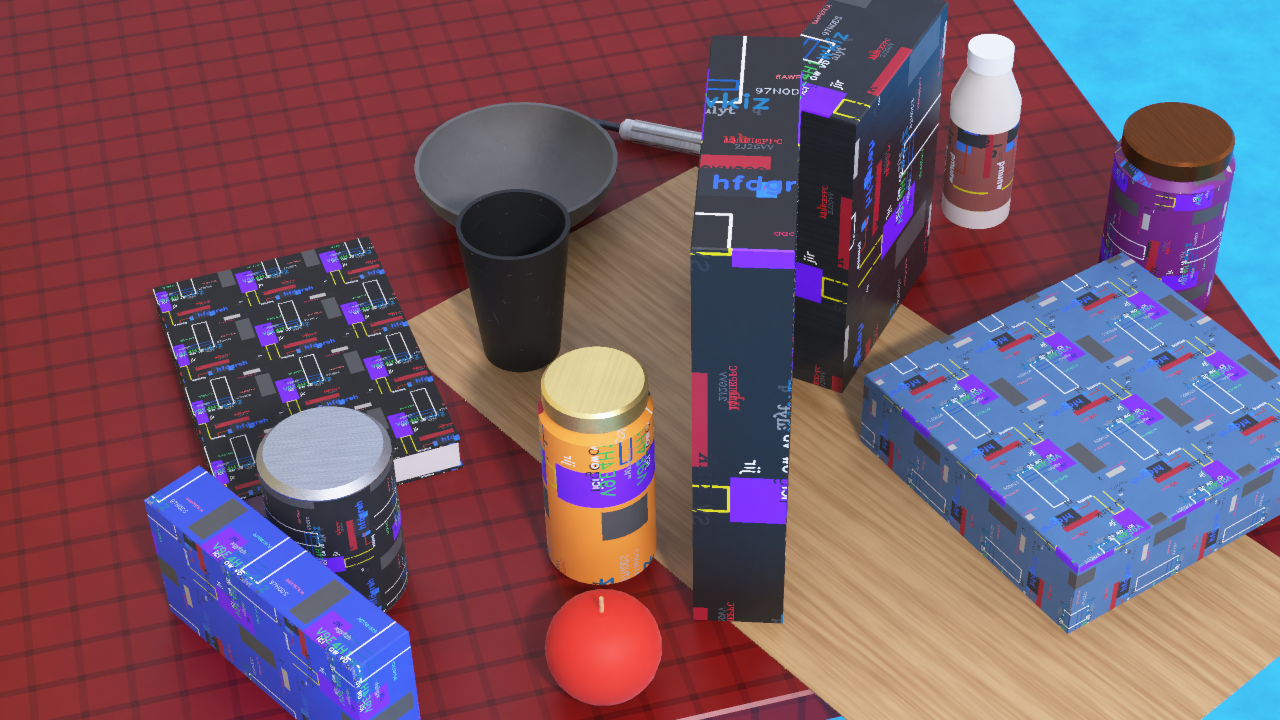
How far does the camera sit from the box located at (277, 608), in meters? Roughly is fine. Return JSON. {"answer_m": 1.1}
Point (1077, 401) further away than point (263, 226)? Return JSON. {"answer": false}
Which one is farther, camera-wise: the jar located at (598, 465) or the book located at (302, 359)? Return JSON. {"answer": "book"}
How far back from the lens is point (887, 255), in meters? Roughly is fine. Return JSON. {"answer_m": 1.4}
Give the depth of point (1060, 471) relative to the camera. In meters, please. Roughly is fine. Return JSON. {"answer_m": 1.3}
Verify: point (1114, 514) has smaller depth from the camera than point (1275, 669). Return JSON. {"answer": true}
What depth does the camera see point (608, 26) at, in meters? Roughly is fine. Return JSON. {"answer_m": 1.7}
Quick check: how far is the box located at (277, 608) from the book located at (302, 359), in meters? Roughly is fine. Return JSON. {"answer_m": 0.3}
